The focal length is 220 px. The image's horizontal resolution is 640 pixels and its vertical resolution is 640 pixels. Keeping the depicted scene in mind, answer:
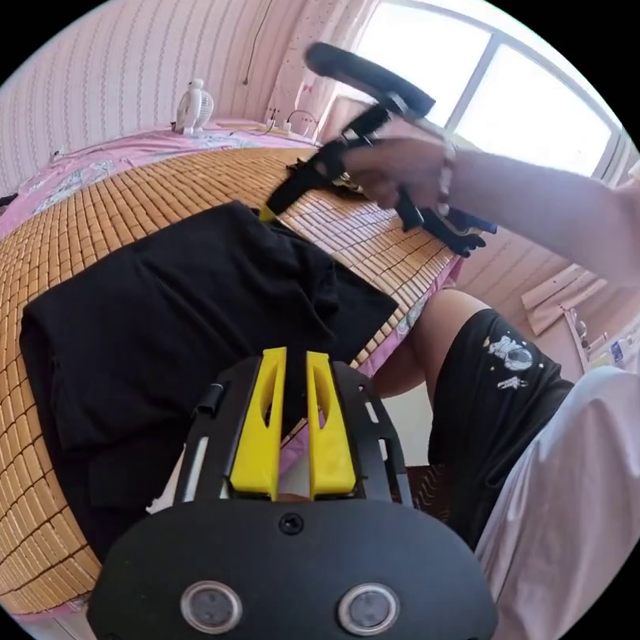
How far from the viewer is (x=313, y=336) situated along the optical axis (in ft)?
0.815

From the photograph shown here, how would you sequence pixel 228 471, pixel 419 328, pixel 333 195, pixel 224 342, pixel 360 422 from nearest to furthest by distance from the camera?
pixel 228 471 → pixel 360 422 → pixel 224 342 → pixel 419 328 → pixel 333 195

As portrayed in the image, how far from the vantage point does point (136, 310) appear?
19.6 centimetres

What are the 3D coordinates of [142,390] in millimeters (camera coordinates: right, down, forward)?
(-161, 59, 153)

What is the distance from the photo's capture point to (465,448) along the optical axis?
225 mm

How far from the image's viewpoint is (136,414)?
0.457ft

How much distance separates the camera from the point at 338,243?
414 mm

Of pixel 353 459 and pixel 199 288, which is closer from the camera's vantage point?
pixel 353 459

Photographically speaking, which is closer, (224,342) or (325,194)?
(224,342)

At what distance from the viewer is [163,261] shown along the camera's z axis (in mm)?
247

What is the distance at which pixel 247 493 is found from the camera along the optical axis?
0.170ft

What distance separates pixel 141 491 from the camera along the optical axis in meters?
0.108

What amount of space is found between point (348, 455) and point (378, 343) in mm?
247

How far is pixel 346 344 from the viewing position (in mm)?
259

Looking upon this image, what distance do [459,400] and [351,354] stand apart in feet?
0.595

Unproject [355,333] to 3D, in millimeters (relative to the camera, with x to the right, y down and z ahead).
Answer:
(44, 16, 274)

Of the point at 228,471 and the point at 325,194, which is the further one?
the point at 325,194

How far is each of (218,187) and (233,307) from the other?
0.389 m

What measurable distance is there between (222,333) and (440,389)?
33.0 centimetres

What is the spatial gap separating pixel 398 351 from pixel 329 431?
1.425 ft

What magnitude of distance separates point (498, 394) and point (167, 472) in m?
0.375

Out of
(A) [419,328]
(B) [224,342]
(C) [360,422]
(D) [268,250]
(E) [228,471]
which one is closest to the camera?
(E) [228,471]

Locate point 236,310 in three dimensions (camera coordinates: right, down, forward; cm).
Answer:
(-9.5, -1.2, 24.0)
